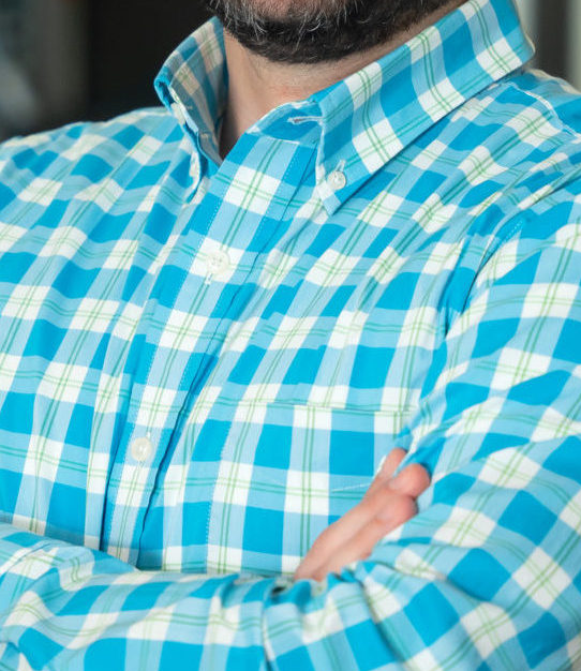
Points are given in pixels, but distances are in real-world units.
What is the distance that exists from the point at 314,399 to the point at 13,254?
0.26 m

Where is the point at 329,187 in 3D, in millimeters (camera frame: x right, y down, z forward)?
(22, -84, 1186)

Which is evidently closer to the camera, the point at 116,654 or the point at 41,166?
the point at 116,654

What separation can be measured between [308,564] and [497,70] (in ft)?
1.11

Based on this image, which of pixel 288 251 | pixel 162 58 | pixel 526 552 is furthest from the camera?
pixel 162 58

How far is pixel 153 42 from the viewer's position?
5.06 meters

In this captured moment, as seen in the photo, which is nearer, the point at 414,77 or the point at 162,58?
the point at 414,77

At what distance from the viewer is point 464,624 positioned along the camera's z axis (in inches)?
38.4

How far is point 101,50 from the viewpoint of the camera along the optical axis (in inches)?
204

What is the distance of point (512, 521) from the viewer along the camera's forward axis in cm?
100

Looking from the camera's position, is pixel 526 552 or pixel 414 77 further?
pixel 414 77

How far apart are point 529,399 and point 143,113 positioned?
486mm

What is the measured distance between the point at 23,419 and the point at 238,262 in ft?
0.51

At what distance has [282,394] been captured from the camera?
3.68 feet

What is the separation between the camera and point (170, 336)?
1.18 m

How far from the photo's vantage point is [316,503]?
1.11 m

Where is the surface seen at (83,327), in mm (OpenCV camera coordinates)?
(-121, -5, 1227)

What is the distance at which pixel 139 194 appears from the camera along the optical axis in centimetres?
129

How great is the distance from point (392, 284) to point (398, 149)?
0.10 meters

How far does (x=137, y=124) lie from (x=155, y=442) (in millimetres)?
301

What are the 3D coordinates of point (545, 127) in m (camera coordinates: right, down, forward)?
(0.15, -0.12, 1.19)

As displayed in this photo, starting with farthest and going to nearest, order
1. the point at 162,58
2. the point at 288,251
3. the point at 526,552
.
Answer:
the point at 162,58 > the point at 288,251 > the point at 526,552

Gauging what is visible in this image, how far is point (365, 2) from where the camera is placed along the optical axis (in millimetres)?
1215
